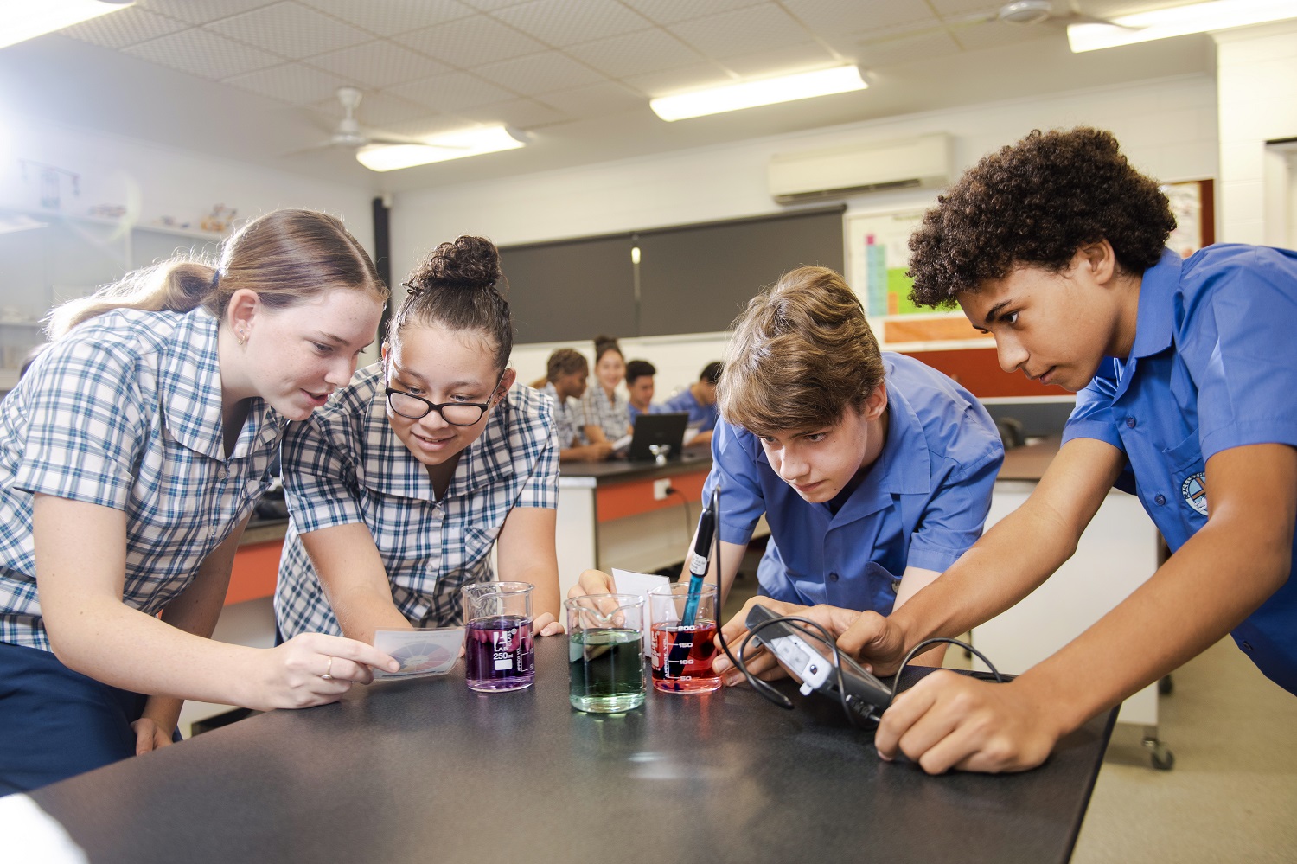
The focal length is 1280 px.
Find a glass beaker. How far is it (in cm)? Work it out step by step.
Location: (682, 640)
Edges: (679, 583), (686, 692)
Span in the image = sqrt((686 - 679)^2 + (692 - 583)^2) = 109 px
Physical span ≈ 10.0 cm
Distance = focal length * physical span / span in the image = 1280 * 10.0 / 109 = 117.4 cm
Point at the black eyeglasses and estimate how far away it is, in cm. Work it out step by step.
Location: (443, 409)
Edges: (388, 404), (488, 407)
Span in the image = sqrt((488 - 388)^2 + (407 - 404)^2) = 100 px
Physical span ≈ 11.4 cm
Distance = focal length * physical span / span in the image = 1280 * 11.4 / 100 = 145.9 cm
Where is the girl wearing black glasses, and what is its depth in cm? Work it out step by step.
Location: (423, 467)
Edges: (365, 638), (497, 253)
Span in the image = sqrt((497 - 365)^2 + (638 - 253)^2) = 407 px
Physical span ≈ 49.0 cm
Distance = focal length * physical span / span in the image = 1280 * 49.0 / 407 = 154.1 cm
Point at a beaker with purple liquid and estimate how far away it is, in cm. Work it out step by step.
Location: (498, 636)
Edges: (497, 583), (500, 690)
Span in the image = sqrt((500 - 497)^2 + (690 - 583)^2) = 107 px
Physical span ≈ 10.1 cm
Distance = focal length * physical span / span in the image = 1280 * 10.1 / 107 = 120.8 cm
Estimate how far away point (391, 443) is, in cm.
154.2
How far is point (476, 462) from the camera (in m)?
1.602
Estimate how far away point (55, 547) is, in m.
1.179
